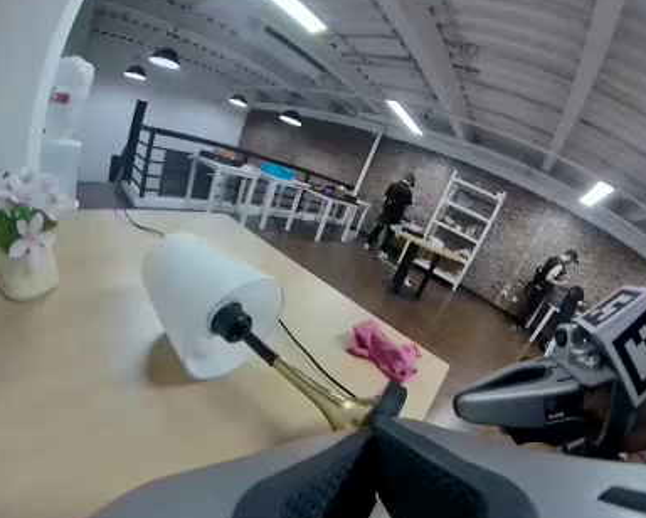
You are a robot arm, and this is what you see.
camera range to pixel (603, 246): 279.0 centimeters
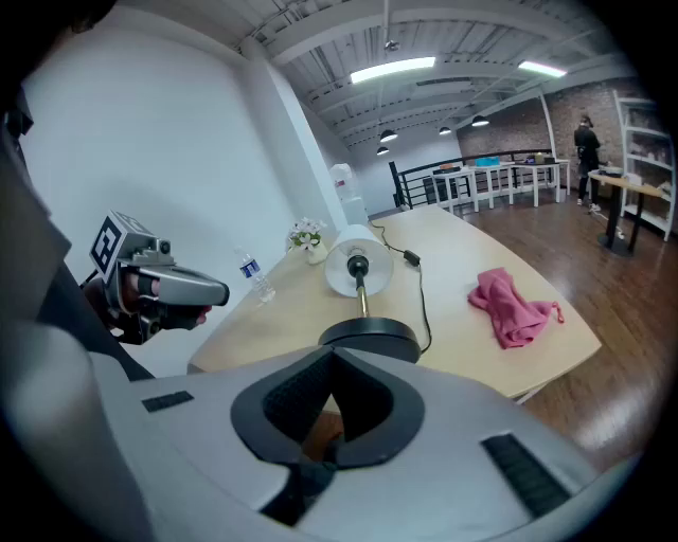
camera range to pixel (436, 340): 22.6 centimeters
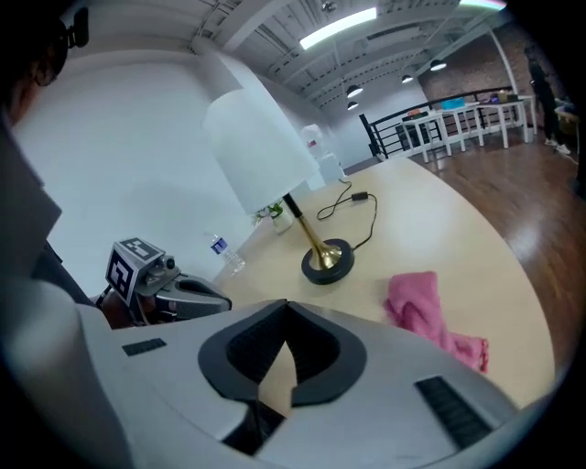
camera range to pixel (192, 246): 64.1 centimeters
